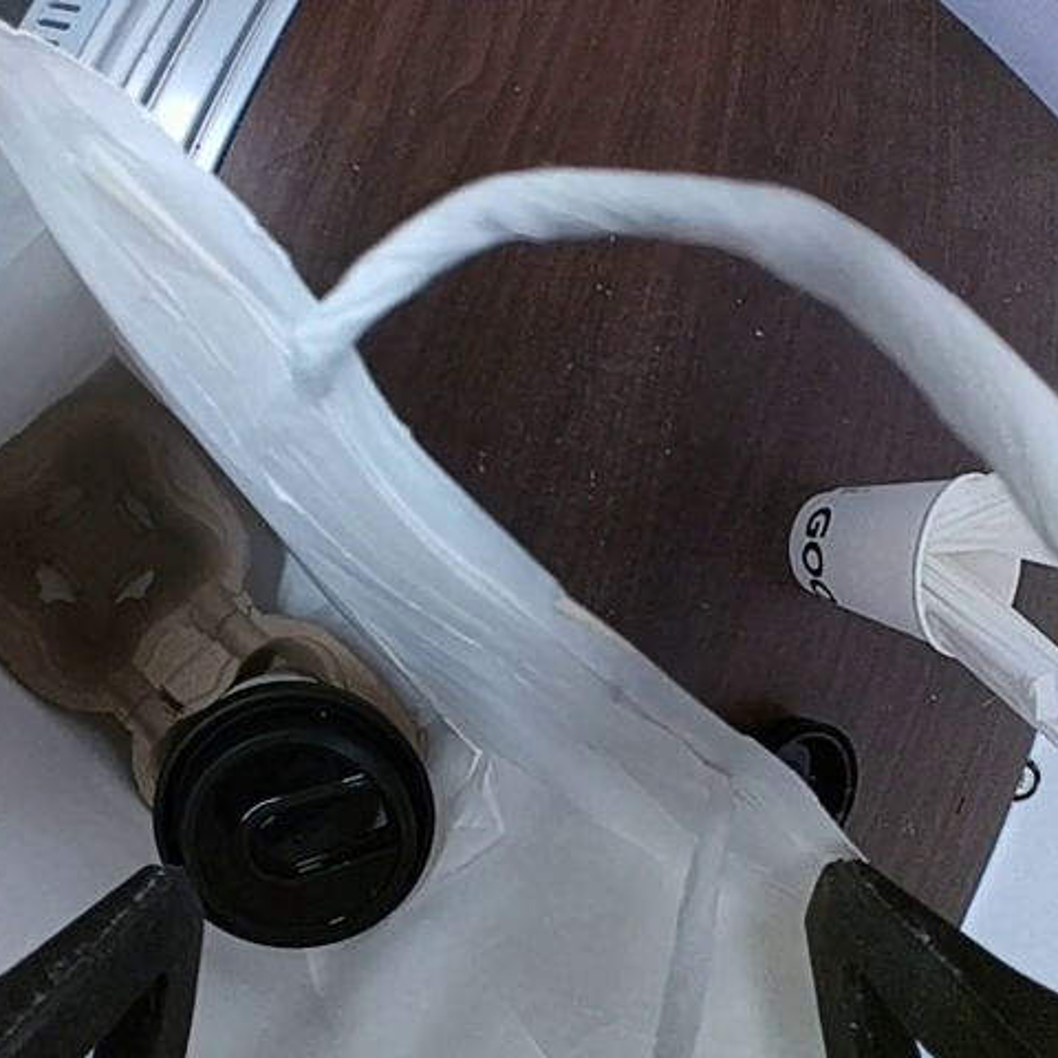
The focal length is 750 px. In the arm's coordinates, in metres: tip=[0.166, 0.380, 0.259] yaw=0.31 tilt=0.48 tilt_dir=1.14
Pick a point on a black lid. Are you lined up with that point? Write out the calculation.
Black lid: at (294, 803)
Where the gripper would land: (318, 618)
Error right in the picture ≈ -0.022 m
Error up in the picture ≈ -0.033 m
Picture right, in the arm's axes = (cos(yaw), sin(yaw)) = (cos(0.31), sin(0.31)) = (0.952, 0.305)
Picture up, in the arm's axes = (-sin(yaw), cos(yaw)) = (-0.305, 0.952)
Move = error right × picture right + error up × picture up = -0.022 × (0.952, 0.305) + (-0.033) × (-0.305, 0.952) = (-0.011, -0.038) m
Target = tip + move = (0.166, 0.380) + (-0.011, -0.038) = (0.155, 0.342) m
Distance to move = √((-0.011)² + (-0.038)²) = 0.040 m
Lined up (within 0.02 m)? 0.040 ≥ 0.02, so no
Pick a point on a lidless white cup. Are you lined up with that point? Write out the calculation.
Lidless white cup: at (858, 545)
Where the gripper would land: (318, 618)
Error right in the picture ≈ 0.249 m
Error up in the picture ≈ 0.024 m
Picture right, in the arm's axes = (cos(yaw), sin(yaw)) = (cos(0.31), sin(0.31)) = (0.952, 0.305)
Picture up, in the arm's axes = (-sin(yaw), cos(yaw)) = (-0.305, 0.952)
Move = error right × picture right + error up × picture up = 0.249 × (0.952, 0.305) + 0.024 × (-0.305, 0.952) = (0.230, 0.099) m
Target = tip + move = (0.166, 0.380) + (0.230, 0.099) = (0.396, 0.479) m
Distance to move = √(0.230² + 0.099²) = 0.250 m
Lined up (within 0.02 m)? 0.250 ≥ 0.02, so no
